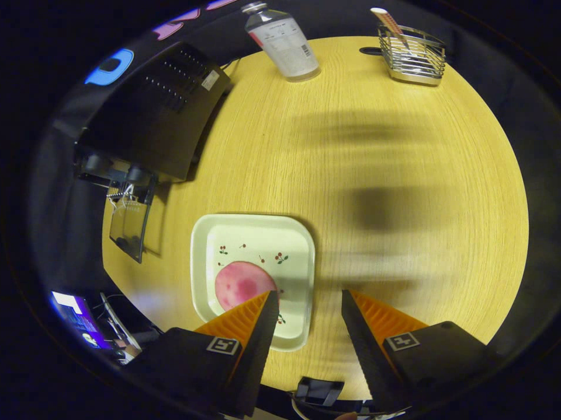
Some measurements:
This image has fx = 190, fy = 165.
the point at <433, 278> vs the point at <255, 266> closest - the point at <433, 278>
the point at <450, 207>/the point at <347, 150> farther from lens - the point at <347, 150>
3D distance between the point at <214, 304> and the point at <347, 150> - 26 centimeters
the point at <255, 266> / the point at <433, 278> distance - 17 centimeters
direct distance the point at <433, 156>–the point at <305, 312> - 20 centimeters
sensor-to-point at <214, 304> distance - 21 centimeters
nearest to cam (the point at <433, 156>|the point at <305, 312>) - the point at <433, 156>
